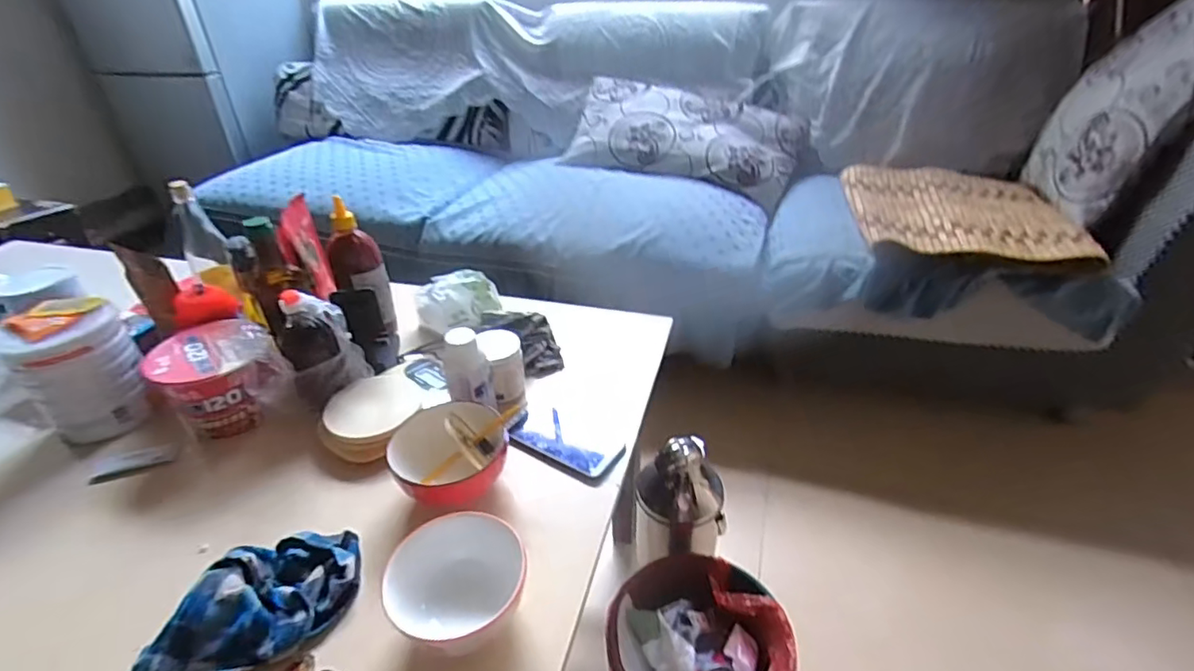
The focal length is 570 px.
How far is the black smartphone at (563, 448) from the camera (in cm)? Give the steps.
Edge pixels: (525, 415), (616, 463)
Real span parallel to the image plane ≈ 13.4 cm
Span in pixels = sqrt((616 - 525)^2 + (463 - 415)^2) = 103 px
Distance = focal length * real span / span in pixels = 570 * 13.4 / 103 = 74.2 cm
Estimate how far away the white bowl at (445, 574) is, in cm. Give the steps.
Edge pixels: (381, 582), (525, 582)
Real span parallel to the image plane ≈ 13.4 cm
Span in pixels = 525 - 381 = 144 px
Distance = focal length * real span / span in pixels = 570 * 13.4 / 144 = 53.0 cm
